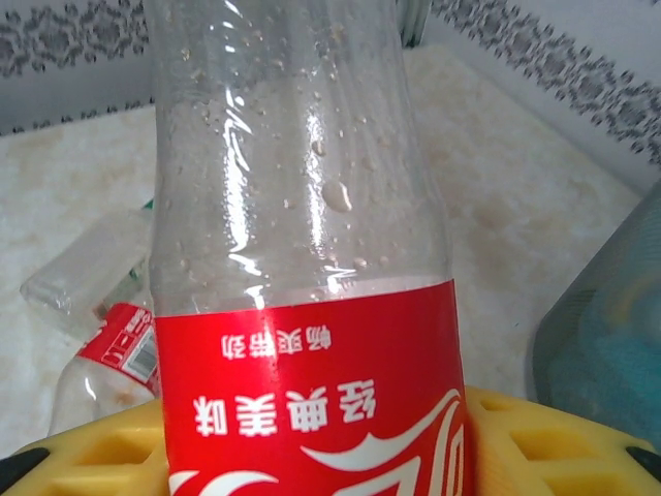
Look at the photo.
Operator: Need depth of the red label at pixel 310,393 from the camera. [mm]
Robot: The camera sees the red label at pixel 310,393 at a depth of 54 mm.
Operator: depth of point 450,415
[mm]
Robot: Relative to the camera, point 450,415 sits at a depth of 65 mm.
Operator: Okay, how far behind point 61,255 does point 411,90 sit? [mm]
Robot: The depth of point 411,90 exceeds that of point 61,255 by 279 mm.
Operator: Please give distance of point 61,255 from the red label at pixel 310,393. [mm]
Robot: Taking depth into account, point 61,255 and the red label at pixel 310,393 are 340 mm apart.
